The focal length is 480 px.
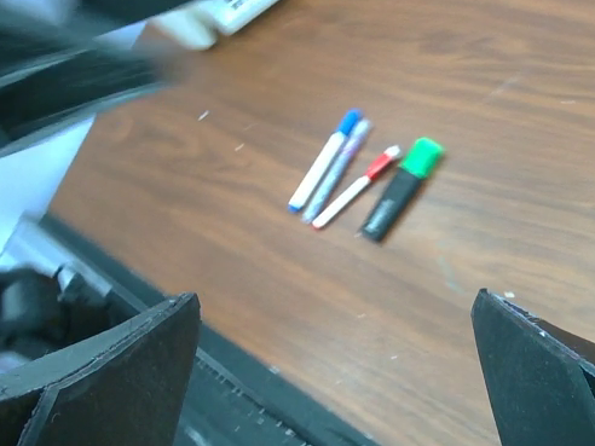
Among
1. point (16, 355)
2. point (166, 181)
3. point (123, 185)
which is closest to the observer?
point (16, 355)

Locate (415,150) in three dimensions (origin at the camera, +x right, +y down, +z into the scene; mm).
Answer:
(110, -67, 439)

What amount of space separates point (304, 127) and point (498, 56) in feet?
0.702

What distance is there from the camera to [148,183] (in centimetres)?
65.2

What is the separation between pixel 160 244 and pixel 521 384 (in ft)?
1.789

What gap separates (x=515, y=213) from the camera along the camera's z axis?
389 millimetres

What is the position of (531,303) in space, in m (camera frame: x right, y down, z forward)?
(0.186, 0.064, 0.360)

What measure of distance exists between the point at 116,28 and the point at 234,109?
0.333 metres

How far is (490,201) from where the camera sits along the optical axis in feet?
1.323

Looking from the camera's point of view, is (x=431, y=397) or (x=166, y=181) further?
(x=166, y=181)

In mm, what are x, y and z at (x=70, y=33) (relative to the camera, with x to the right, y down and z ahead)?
(-83, -70, 186)

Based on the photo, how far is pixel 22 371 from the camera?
0.089m

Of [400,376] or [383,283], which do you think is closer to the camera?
[400,376]

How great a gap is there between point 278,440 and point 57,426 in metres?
0.398

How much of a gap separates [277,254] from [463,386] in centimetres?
22.9

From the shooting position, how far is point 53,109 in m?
0.202

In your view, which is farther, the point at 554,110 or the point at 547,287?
the point at 554,110

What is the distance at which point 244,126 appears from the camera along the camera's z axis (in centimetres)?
59.0

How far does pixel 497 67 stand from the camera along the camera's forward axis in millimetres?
440

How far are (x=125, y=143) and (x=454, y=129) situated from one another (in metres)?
0.473

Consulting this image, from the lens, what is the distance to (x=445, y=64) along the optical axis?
470 mm

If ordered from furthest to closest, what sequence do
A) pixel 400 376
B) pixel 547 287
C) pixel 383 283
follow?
pixel 383 283
pixel 400 376
pixel 547 287

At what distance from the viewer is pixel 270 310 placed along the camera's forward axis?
0.488 m
